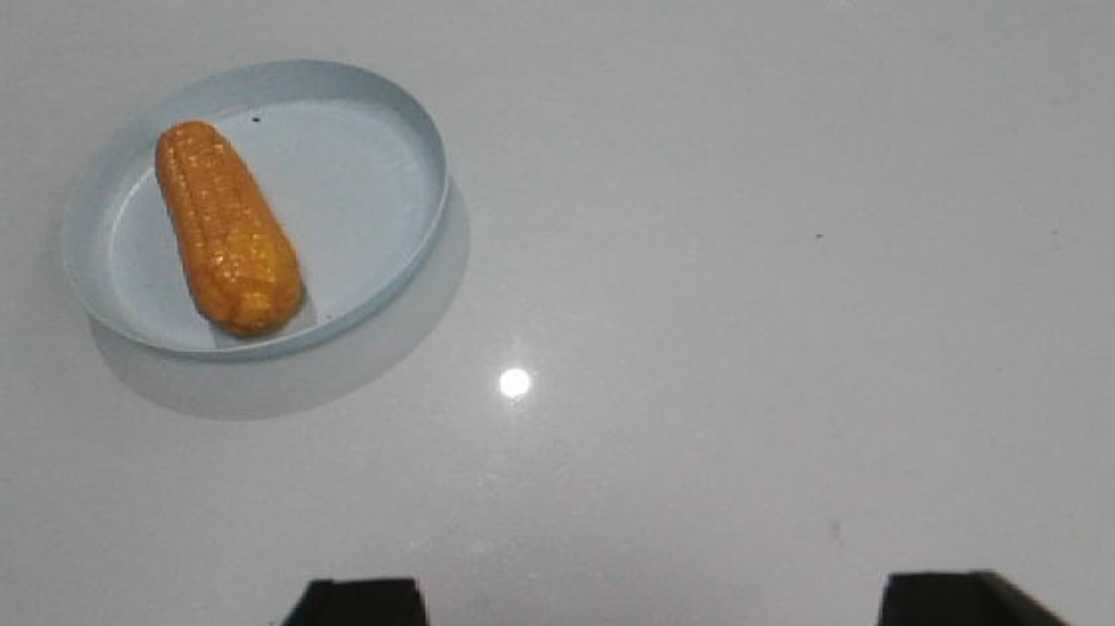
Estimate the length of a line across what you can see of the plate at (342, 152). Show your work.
Actual size ≈ 18.3 cm
Opposite edges: (67, 275), (443, 150)
Size in the image = √((443 − 67)² + (275 − 150)²) = 396 px
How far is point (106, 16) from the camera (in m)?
0.576
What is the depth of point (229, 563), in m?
0.393
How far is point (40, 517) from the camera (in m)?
0.408
